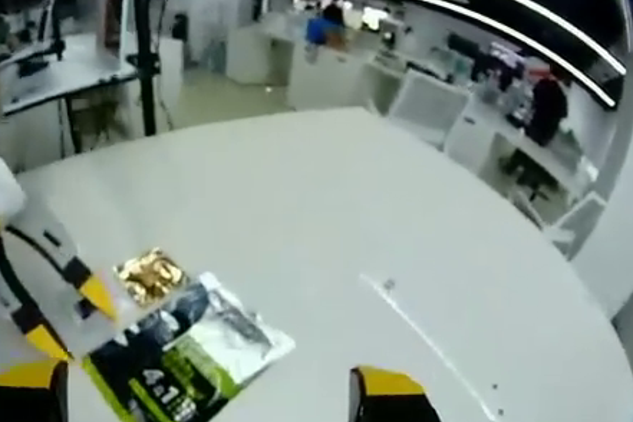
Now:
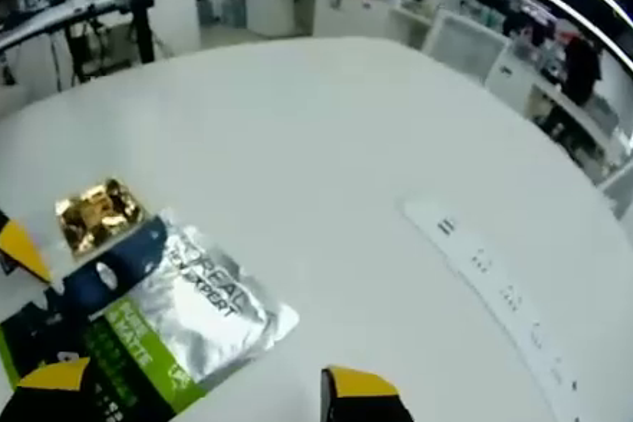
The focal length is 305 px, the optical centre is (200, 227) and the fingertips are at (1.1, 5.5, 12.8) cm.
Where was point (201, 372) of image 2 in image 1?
[240, 376]
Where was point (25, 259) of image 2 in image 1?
[101, 305]
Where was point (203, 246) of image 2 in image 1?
[232, 301]
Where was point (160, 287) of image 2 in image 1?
[209, 327]
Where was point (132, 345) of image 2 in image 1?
[198, 362]
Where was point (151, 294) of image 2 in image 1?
[204, 331]
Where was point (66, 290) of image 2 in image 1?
[141, 331]
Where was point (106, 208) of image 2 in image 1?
[158, 273]
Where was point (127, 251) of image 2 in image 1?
[181, 305]
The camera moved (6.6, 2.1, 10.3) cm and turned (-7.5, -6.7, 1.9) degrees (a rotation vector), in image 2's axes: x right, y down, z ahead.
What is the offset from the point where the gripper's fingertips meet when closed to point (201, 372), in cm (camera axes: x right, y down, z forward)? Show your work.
Match in image 1: (240, 376)
Lens distortion: too large to triangulate
Depth ≈ 14.2 cm
Right of the camera ≈ 0.0 cm
Down from the camera ≈ 7.3 cm
Offset = (right, down, depth) - fingertips = (0.0, 7.3, 14.2) - (1.1, 5.5, 12.8) = (-1.1, 1.8, 1.4) cm
Is that point where the fingertips would close? maybe
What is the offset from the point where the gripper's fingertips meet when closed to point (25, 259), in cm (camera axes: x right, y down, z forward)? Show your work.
Match in image 1: (101, 305)
Lens distortion: too large to triangulate
Depth ≈ 17.3 cm
Right of the camera ≈ -11.4 cm
Down from the camera ≈ 2.0 cm
Offset = (right, down, depth) - fingertips = (-11.4, 2.0, 17.3) - (1.1, 5.5, 12.8) = (-12.5, -3.5, 4.5) cm
Is that point where the fingertips would close? no
